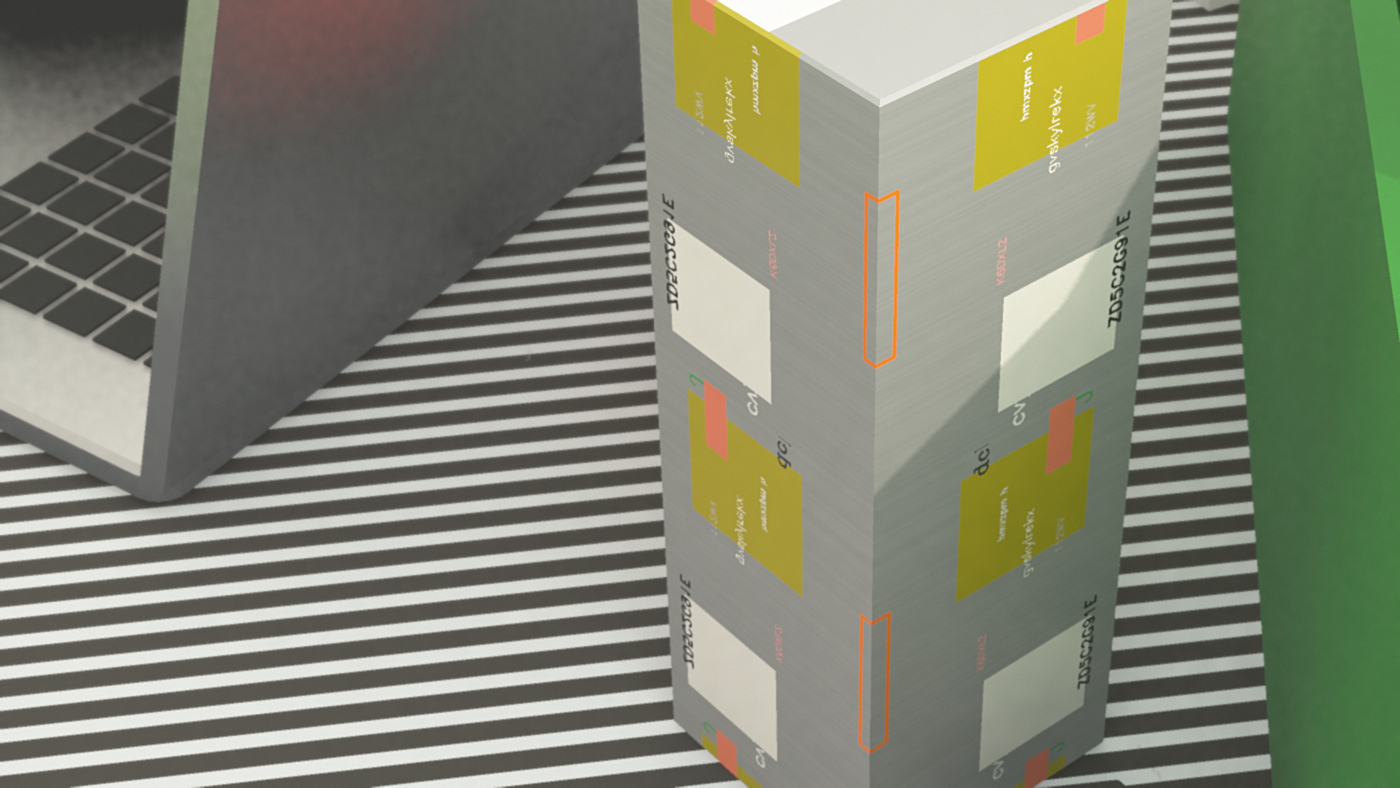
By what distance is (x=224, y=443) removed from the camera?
2.217 ft

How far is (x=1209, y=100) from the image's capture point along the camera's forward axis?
80.7 cm

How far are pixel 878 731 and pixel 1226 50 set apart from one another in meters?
0.37

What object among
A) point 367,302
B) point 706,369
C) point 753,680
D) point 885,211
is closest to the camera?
point 885,211

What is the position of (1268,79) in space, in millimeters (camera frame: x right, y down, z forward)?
(146, -81, 676)

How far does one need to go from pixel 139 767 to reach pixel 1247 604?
0.26 metres

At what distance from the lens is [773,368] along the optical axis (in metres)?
0.50

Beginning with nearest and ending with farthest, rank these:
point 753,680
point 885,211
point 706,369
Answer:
point 885,211 → point 706,369 → point 753,680

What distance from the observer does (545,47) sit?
698mm

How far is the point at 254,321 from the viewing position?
2.125 ft

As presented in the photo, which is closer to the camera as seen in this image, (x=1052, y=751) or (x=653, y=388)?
(x=1052, y=751)

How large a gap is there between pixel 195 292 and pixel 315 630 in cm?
8.7

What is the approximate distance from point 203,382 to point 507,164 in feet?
0.40

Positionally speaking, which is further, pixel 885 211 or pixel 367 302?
pixel 367 302

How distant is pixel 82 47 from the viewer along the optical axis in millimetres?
829

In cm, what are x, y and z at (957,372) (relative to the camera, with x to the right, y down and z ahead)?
(4.8, -0.4, 49.0)

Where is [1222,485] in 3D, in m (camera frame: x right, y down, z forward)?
(0.132, 0.023, 0.666)

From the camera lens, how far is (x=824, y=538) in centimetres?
51.4

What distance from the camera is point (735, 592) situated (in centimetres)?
55.4

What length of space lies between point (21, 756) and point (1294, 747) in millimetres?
285

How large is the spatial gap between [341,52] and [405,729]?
156mm

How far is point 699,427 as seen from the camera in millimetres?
537

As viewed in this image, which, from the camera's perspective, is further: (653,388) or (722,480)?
(653,388)
